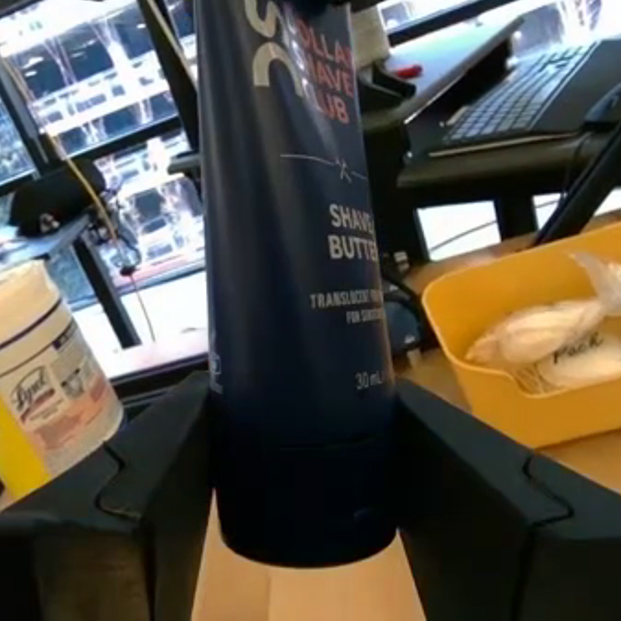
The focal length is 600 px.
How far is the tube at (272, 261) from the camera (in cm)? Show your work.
True size ~ 2.7 cm
Edges: (207, 264), (378, 258)
Apparent size = sqrt((378 - 207)**2 + (264 - 258)**2) = 171 px
Depth = focal length * true size / apparent size = 600 * 2.7 / 171 = 9.5 cm
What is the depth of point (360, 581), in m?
0.355
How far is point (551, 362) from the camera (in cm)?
41.2
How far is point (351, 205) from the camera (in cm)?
9.1
